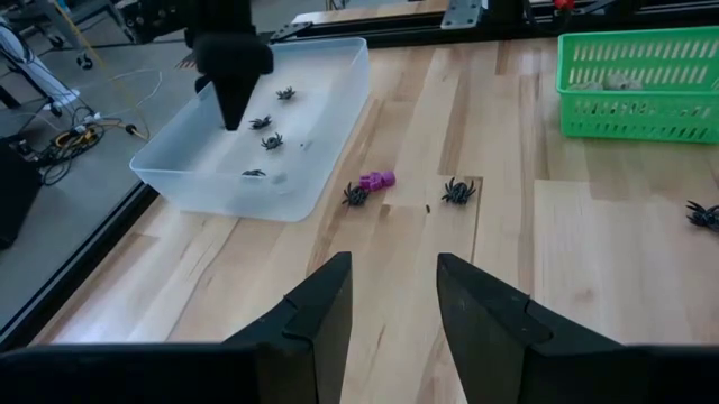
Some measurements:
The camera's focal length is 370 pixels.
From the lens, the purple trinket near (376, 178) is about 352 mm away.
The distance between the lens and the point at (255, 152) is 436 mm.
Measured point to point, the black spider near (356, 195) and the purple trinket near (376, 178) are 25 mm apart.
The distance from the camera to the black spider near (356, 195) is 350 mm.
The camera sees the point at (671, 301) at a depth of 231 mm.
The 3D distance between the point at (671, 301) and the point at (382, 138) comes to 284 mm.
